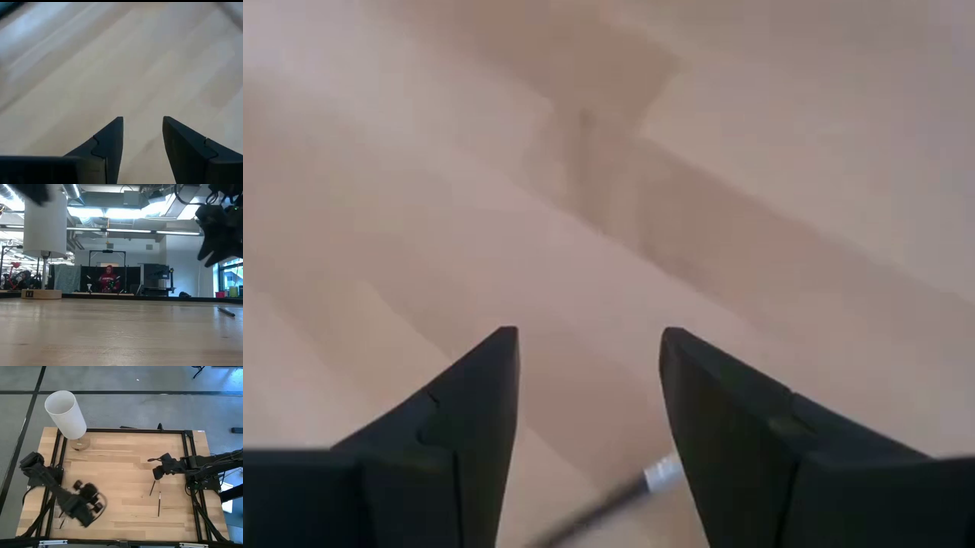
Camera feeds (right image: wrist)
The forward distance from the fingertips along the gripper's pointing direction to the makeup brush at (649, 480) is 2.4 inches.
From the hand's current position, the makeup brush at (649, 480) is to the right.
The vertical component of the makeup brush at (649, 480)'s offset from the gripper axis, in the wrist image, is 3.7 inches down.
